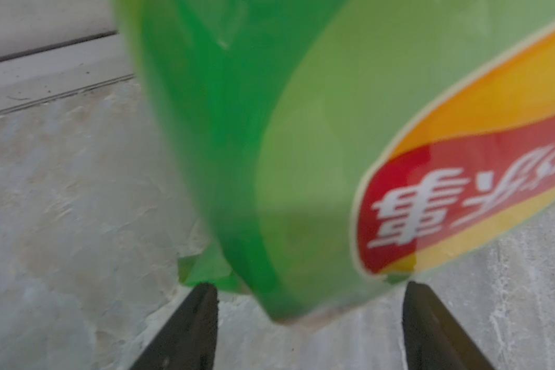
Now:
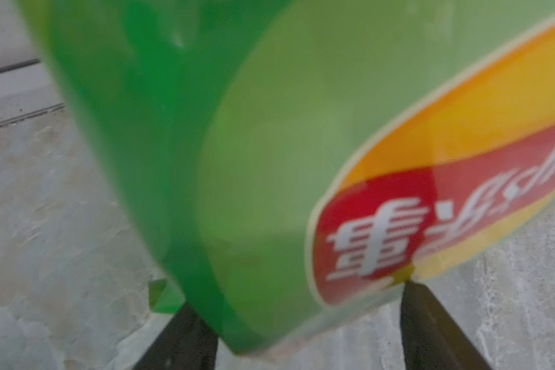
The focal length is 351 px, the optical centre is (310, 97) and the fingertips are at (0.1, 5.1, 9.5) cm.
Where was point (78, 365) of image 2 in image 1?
[108, 337]
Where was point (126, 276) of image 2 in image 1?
[155, 253]
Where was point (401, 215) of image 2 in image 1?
[444, 185]
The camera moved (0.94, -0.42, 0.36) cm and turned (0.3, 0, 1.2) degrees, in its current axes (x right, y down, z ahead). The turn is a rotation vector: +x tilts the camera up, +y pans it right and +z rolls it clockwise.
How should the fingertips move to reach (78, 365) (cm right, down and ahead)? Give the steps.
Same point in image 1: (108, 337)
Lens distortion: small
With the camera's turn undone = (108, 337) rotated by (-0.3, 0, -1.2) degrees = (112, 344)
Shift in x = 112 − 78 = 34 px
Pixels from centre = 112 − 310 = -198 px
Depth = (focal length × move right − pixels from centre × move ahead) / shift = (351 × 0.94 − (-198) × 0.36) / 34 = (329.94 − (-71.28)) / 34 = 401.22 / 34 = 11.8 cm
Right of the camera ≈ -7.8 cm
Down from the camera ≈ 8.4 cm
From the fingertips = (right, down, depth) − fingertips = (-7.8, 8.4, 11.8) − (0.1, 5.1, 9.5) = (-7.9, 3.3, 2.3) cm
Would closing now pinch that exact spot? no
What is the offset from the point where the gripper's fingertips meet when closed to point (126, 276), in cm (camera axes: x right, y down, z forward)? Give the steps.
Same point in image 1: (155, 253)
Lens distortion: small
With the camera's turn undone = (155, 253) rotated by (-0.3, 0, -1.2) degrees = (158, 258)
Shift in x = 158 − 126 = 32 px
Pixels from centre = 158 − 310 = -152 px
Depth = (focal length × move right − pixels from centre × move ahead) / shift = (351 × 0.94 − (-152) × 0.36) / 32 = (329.94 − (-54.72)) / 32 = 384.66 / 32 = 12.0 cm
Right of the camera ≈ -6.3 cm
Down from the camera ≈ 5.7 cm
From the fingertips = (right, down, depth) − fingertips = (-6.3, 5.7, 12.0) − (0.1, 5.1, 9.5) = (-6.4, 0.6, 2.5) cm
Would closing now pinch that exact spot? no
